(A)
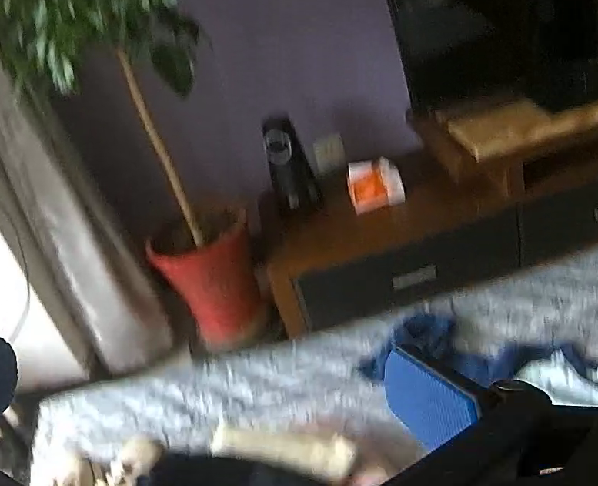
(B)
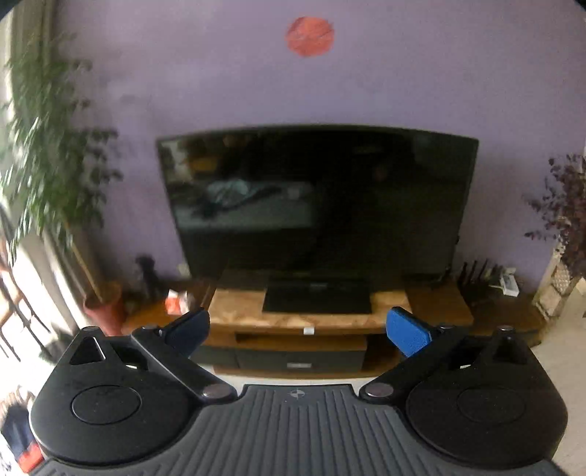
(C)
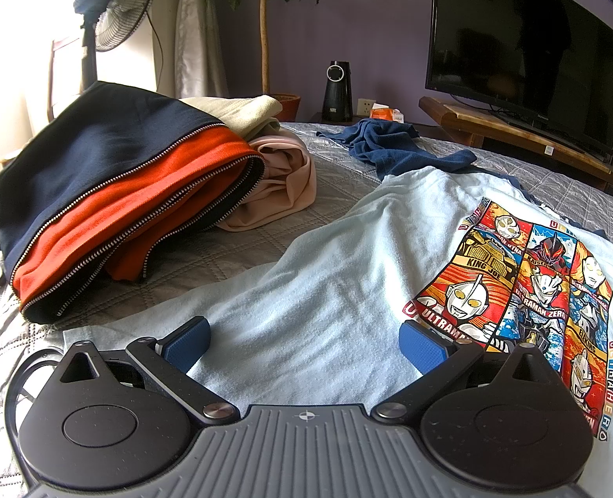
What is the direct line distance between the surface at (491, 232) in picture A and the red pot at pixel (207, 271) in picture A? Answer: The distance is about 0.66 meters.
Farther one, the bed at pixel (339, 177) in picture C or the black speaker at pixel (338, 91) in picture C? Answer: The black speaker sits farther back.
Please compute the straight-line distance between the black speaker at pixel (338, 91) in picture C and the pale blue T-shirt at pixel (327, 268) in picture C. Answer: My estimate is 1.02 meters.
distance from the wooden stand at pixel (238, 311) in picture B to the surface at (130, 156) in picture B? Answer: Approximately 0.88 meters.
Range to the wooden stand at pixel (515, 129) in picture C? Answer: 0.76 meters or so.
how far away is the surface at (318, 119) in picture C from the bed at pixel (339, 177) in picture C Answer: Roughly 0.89 meters in a straight line.
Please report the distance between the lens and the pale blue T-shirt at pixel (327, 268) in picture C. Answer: The depth is 0.18 meters.
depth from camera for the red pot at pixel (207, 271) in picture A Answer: That's 1.27 meters.
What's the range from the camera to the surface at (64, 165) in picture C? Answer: 0.20 meters, roughly.
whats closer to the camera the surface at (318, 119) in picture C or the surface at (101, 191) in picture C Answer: The surface at (101, 191) in picture C is nearer.
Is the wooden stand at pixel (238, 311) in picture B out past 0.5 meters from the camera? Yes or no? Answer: yes
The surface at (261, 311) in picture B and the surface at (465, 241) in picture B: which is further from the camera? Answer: Looks like the surface at (465, 241) in picture B.
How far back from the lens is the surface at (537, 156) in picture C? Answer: Close to 0.80 meters.
